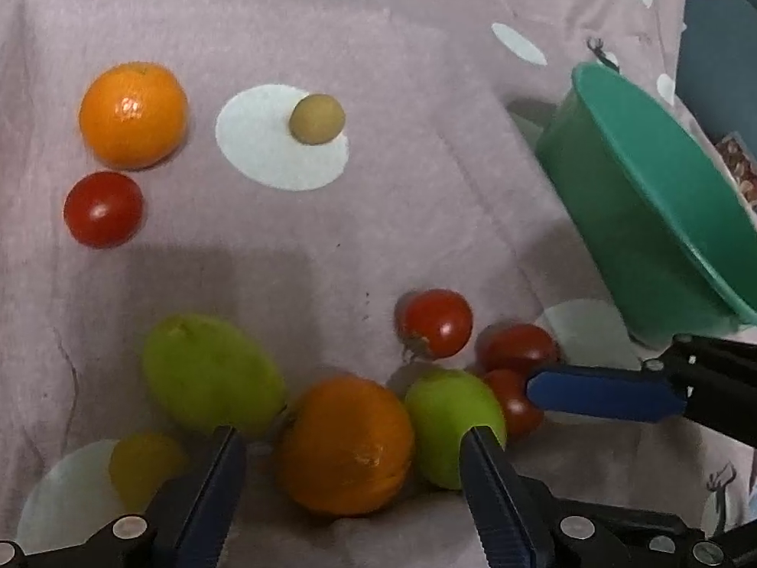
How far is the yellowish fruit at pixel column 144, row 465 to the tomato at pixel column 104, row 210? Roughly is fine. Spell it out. Nine centimetres.
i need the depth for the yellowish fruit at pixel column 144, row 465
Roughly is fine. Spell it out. Twelve centimetres.
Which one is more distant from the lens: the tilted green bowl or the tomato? The tilted green bowl.
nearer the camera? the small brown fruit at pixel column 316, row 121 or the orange The orange.
